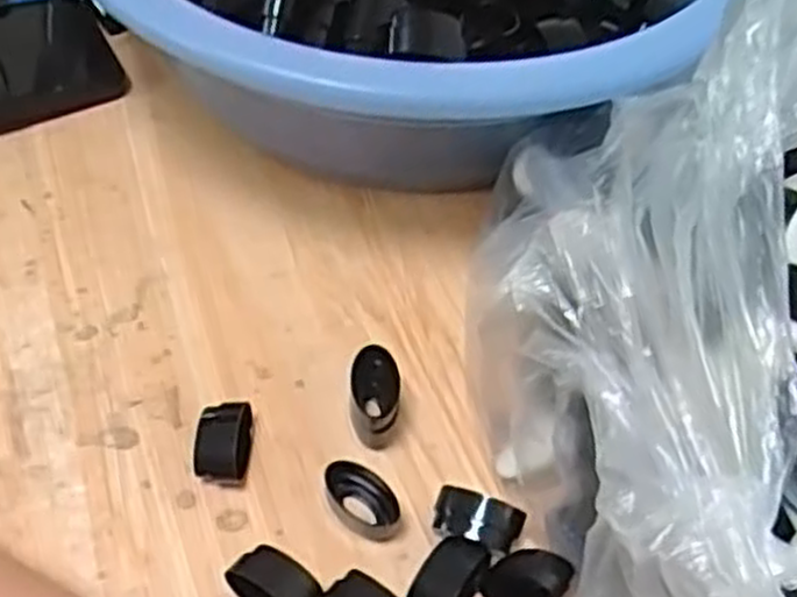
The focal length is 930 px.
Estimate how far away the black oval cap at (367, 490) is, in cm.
36.6
